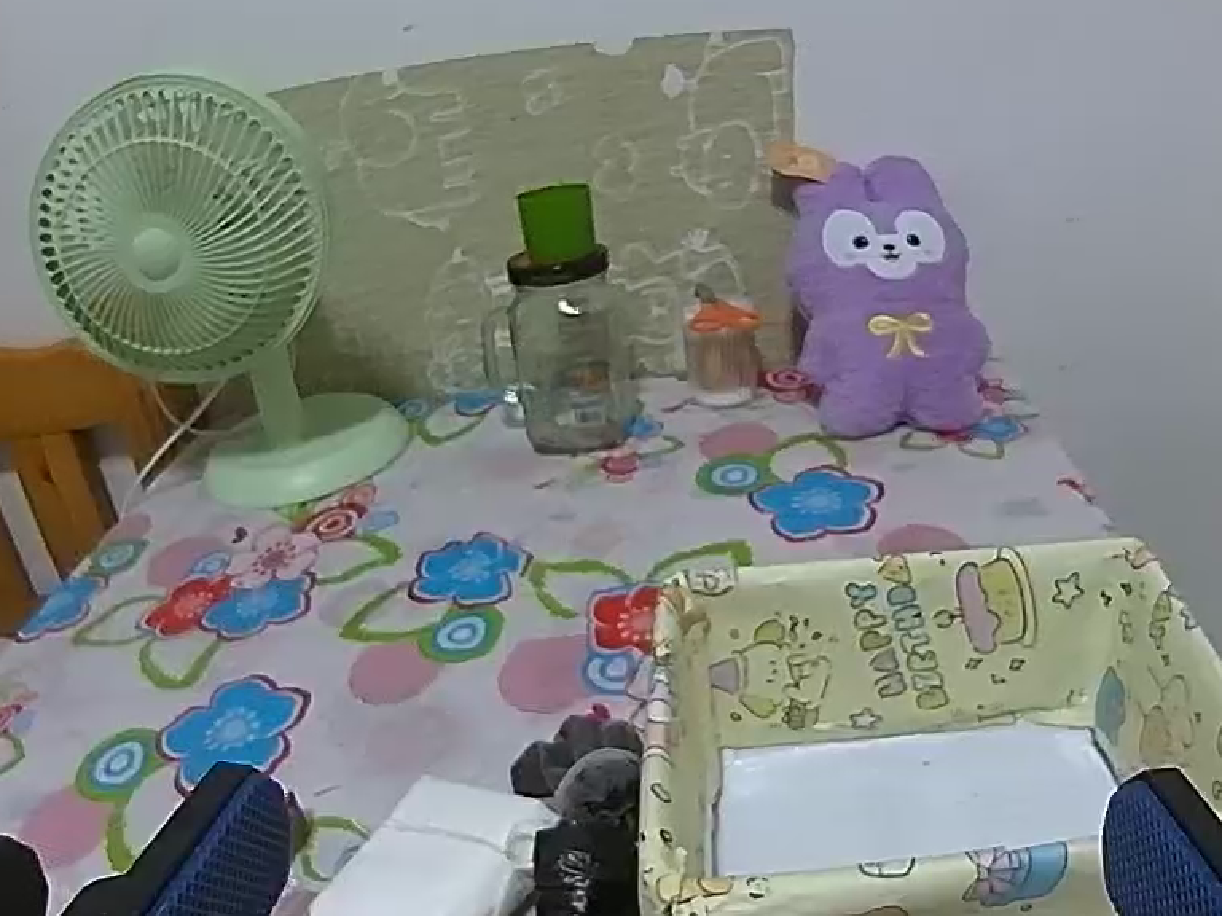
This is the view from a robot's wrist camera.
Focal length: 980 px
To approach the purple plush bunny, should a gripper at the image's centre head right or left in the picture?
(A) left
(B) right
B
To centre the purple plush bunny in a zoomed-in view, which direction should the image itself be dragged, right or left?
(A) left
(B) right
A
